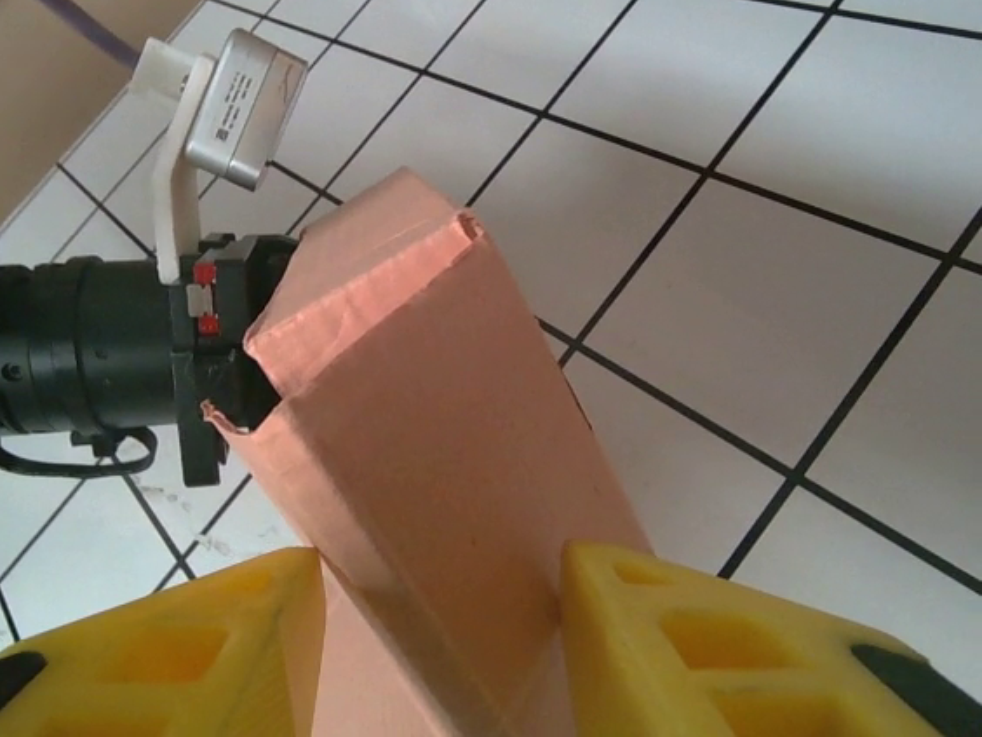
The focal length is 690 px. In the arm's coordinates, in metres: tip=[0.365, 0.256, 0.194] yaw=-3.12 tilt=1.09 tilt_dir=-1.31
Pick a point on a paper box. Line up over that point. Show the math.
Paper box: at (425, 406)
Where the gripper would land: (439, 580)
Error right in the picture ~ 0.005 m (measured parallel to the ground, though from here the point appears left of the landing spot)
Error up in the picture ~ 0.017 m
Picture right, in the arm's axes = (cos(yaw), sin(yaw)) = (cos(-3.12), sin(-3.12)) = (-1.000, -0.022)
Picture up, in the arm's axes = (-sin(yaw), cos(yaw)) = (0.022, -1.000)
Move = error right * picture right + error up * picture up = 0.005 * (-1.000, -0.022) + 0.017 * (0.022, -1.000) = (-0.005, -0.017) m
Goal = tip + move = (0.365, 0.256) + (-0.005, -0.017) = (0.360, 0.239) m
Distance to move = sqrt((-0.005)**2 + (-0.017)**2) = 0.018 m
Already lined up (within 0.02 m)? 0.018 < 0.02, so yes
